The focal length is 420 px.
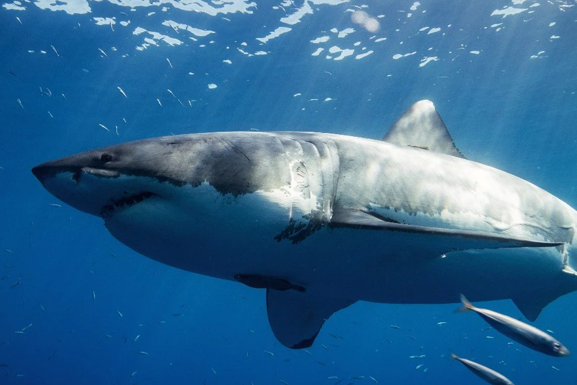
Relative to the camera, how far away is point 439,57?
1880 centimetres

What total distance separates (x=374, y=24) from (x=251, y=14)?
491 cm

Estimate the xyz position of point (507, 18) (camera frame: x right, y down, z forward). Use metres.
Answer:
(8.56, -6.78, 16.51)

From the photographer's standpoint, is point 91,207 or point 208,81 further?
point 208,81

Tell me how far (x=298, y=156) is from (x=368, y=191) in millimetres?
545

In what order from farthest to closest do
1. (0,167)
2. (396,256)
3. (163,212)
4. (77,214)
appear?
(77,214)
(0,167)
(396,256)
(163,212)

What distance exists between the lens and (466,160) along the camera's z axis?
13.3ft

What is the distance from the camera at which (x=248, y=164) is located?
2435 millimetres

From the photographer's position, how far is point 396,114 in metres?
23.8

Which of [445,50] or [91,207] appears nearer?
[91,207]

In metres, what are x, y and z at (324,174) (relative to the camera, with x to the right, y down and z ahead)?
(0.23, -0.12, 2.71)

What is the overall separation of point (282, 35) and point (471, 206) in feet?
51.9

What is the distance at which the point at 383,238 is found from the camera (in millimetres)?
2551

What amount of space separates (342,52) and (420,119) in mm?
15208

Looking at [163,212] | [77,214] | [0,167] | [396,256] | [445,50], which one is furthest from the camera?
[77,214]

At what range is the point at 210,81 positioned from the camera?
68.8 ft

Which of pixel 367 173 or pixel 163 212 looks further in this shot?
pixel 367 173

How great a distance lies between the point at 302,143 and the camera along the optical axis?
2.87 metres

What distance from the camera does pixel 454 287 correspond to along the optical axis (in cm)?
352

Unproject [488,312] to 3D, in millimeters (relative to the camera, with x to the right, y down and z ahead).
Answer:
(1805, 1087, 3704)

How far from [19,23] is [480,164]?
63.8 feet

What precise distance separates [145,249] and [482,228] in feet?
8.29

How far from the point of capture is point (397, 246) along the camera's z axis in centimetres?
264
